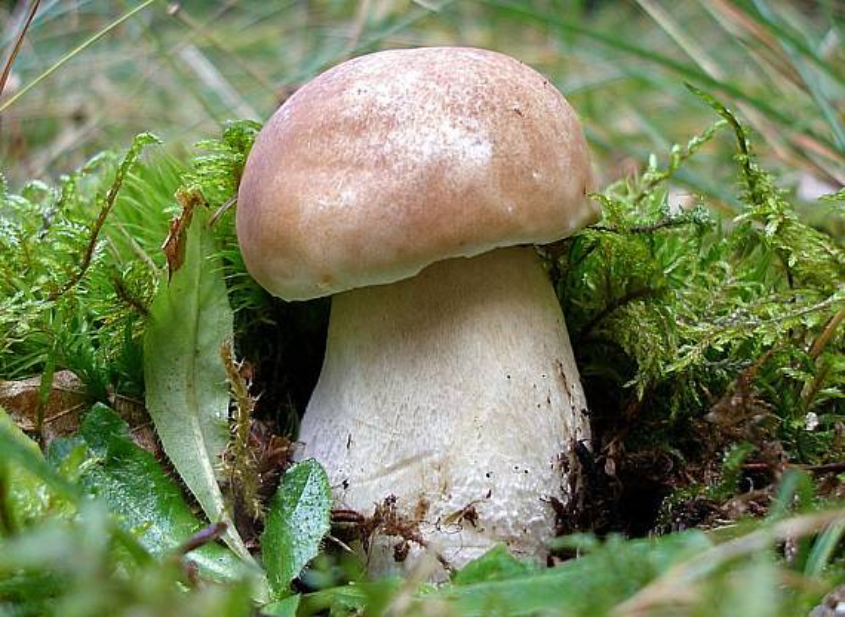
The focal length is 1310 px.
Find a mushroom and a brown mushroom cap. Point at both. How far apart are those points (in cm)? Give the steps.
Mushroom: pixel (429, 288), depth ~ 28.4 cm
Brown mushroom cap: pixel (409, 169), depth ~ 25.7 cm
Gap in the image plane ~ 2.3 cm
Depth gap = 28.4 - 25.7 = 2.7 cm
Straight-line distance = sqrt(gap in the image plane**2 + depth gap**2) = sqrt(2.3**2 + 2.7**2) = 3.5 cm
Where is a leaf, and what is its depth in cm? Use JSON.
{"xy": [191, 371], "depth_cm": 28.6}
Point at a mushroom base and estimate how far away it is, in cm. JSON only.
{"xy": [451, 408], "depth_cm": 28.0}
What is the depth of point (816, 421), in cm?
29.0
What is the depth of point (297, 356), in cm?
32.7
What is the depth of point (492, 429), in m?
0.279
